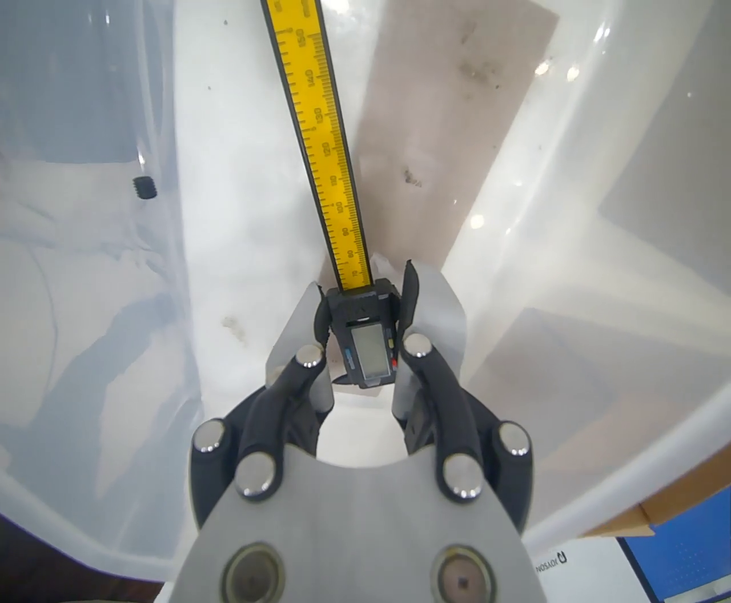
**Question:** Depth comparison between the small black screw at pixel (144, 186) and the digital caliper at pixel (320, 132): which is farther?
**Answer:** The small black screw

**Question:** From the camera, how far is the spot at (282, 255)?
**Answer:** 13.1 cm

**Question:** Work out whether the spot at (626, 284) or the spot at (464, 406) is the more distant one.
**Answer:** The spot at (626, 284)

**Question:** What is the distance between the camera and the spot at (231, 301)?
**Answer:** 14.4 cm

**Question:** Check if the spot at (385, 332) is closer to camera than the spot at (384, 424). (Y/N)
**Answer:** Y

**Question:** The spot at (578, 486) closer than 15 cm to the lens? (Y/N)
**Answer:** Y

